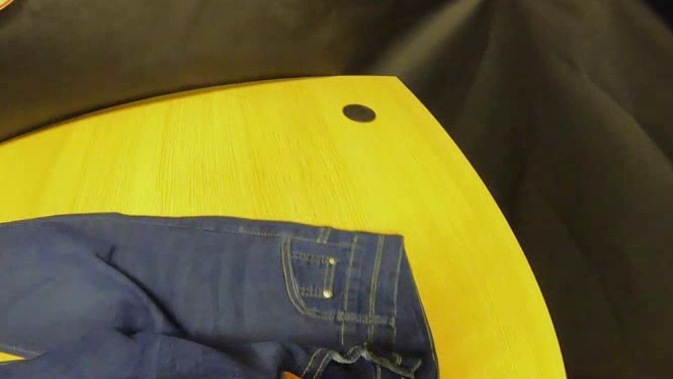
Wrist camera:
Quick one: depth of the surface at (x=172, y=246)? Measure in cm. Number only. 29.8
For this image, is the surface at (x=333, y=279) less than 40cm away from the camera? yep
Does the camera see the surface at (x=478, y=33) at a greater distance than the surface at (x=135, y=297)? yep
